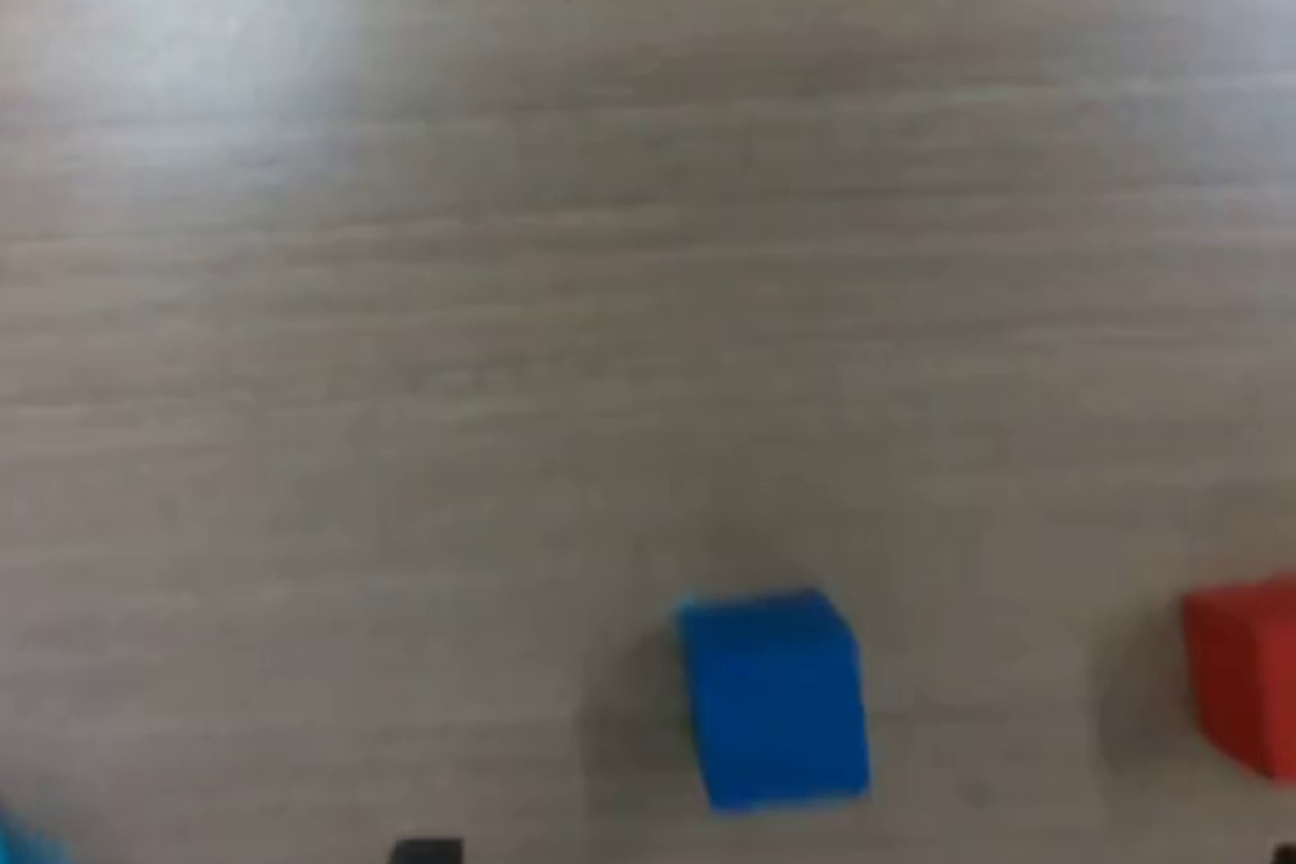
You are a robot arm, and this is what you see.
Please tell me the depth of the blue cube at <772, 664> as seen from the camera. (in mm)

roughly 212 millimetres

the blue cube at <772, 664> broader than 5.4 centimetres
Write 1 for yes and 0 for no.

0

